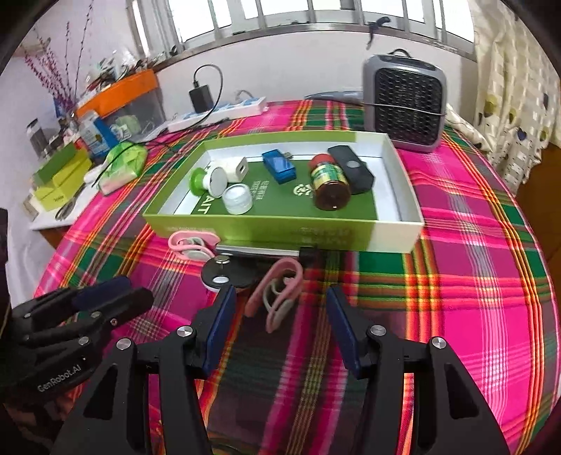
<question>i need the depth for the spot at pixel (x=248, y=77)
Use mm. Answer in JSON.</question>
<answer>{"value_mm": 510}</answer>
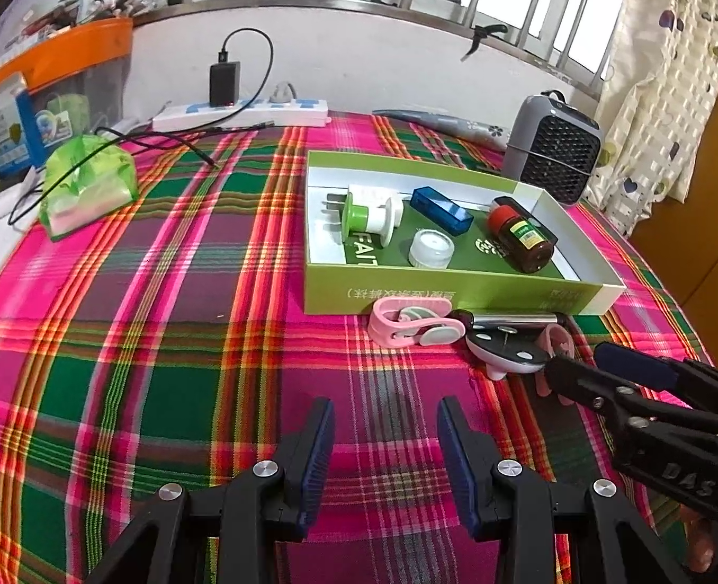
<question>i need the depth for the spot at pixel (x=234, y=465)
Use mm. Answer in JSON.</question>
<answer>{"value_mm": 111}</answer>
